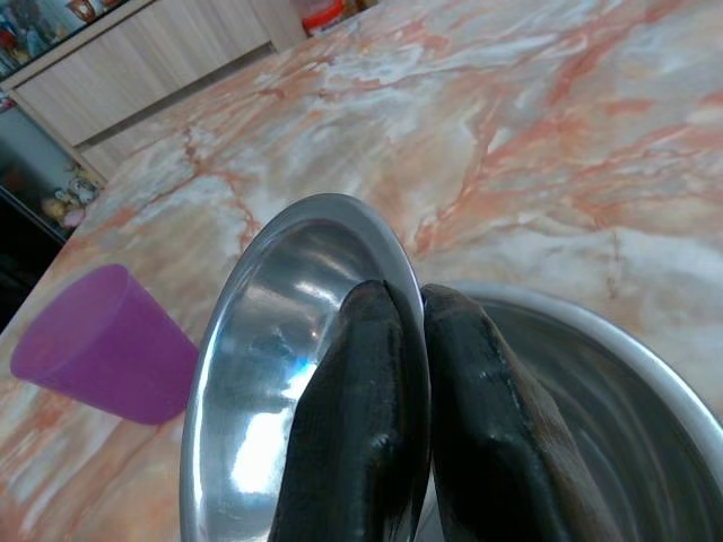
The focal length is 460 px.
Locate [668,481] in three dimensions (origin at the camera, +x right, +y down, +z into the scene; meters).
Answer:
(0.089, 0.062, 0.134)

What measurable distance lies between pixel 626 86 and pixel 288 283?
0.881 ft

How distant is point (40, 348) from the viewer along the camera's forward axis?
9.13 inches

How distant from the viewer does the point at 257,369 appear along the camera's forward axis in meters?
0.173

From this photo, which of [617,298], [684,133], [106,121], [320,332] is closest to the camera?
[320,332]

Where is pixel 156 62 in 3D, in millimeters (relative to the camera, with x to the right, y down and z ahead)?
(-405, -402, 892)

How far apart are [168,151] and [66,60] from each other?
1.540 ft

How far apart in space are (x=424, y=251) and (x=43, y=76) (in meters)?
1.006

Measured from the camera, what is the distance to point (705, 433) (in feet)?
0.464

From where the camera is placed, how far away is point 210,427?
165 mm

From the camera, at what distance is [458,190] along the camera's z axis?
0.300 m

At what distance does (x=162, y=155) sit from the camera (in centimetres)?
64.6

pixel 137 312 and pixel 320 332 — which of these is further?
pixel 137 312

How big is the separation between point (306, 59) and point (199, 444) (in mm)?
615

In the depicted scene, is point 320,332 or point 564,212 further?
point 564,212

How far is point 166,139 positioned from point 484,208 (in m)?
0.579

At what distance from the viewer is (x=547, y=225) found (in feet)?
0.808

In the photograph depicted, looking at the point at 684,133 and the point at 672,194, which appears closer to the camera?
the point at 672,194

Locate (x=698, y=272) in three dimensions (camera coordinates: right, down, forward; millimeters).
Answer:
(141, 2, 193)

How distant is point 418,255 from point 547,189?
0.083 metres

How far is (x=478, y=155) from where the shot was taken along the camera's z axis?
1.038 feet

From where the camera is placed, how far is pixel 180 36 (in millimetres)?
860

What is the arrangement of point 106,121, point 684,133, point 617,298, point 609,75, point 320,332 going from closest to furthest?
point 320,332, point 617,298, point 684,133, point 609,75, point 106,121
